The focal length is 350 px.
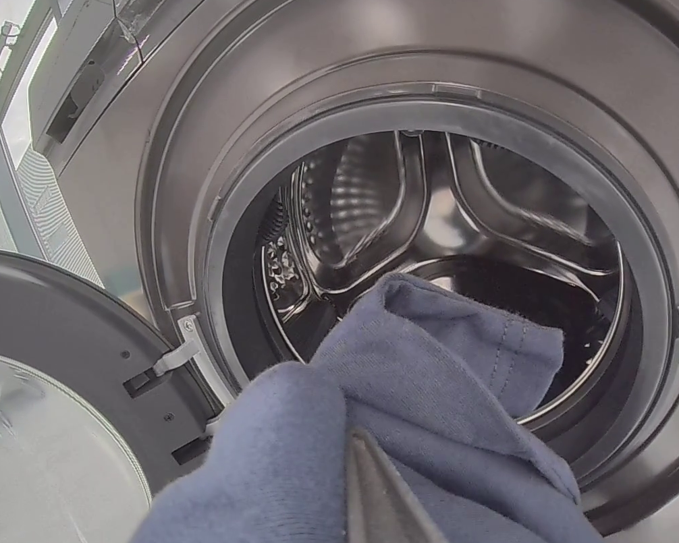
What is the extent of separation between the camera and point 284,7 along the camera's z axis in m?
0.153

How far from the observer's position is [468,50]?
138 mm

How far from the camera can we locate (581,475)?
0.203 meters

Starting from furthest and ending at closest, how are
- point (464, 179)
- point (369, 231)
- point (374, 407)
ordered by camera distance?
point (369, 231), point (464, 179), point (374, 407)

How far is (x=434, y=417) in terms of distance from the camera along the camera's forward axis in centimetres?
9.7

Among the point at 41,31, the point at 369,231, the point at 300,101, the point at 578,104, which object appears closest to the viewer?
the point at 578,104

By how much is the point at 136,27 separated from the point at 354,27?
156 mm

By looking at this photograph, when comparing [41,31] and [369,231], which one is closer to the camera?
[369,231]

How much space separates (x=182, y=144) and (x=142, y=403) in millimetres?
214

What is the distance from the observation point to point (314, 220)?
54.9cm

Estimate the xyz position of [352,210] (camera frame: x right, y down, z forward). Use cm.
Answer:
(2.0, -9.1, 51.3)

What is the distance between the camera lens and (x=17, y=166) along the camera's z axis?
1.666 meters

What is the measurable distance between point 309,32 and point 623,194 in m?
0.175

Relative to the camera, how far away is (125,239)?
28.7 cm

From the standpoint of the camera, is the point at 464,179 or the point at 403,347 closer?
the point at 403,347

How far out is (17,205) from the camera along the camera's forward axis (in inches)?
71.18

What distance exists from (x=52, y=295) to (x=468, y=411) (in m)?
0.301

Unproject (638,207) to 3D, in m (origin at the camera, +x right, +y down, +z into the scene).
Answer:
(0.140, -0.027, 0.134)

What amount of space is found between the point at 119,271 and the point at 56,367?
0.115 m

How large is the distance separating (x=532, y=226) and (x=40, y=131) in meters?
0.583

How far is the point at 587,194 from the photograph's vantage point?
5.52 inches

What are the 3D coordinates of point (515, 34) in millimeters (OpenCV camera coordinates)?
(80, -103, 126)

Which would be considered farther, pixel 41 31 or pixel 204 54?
pixel 41 31
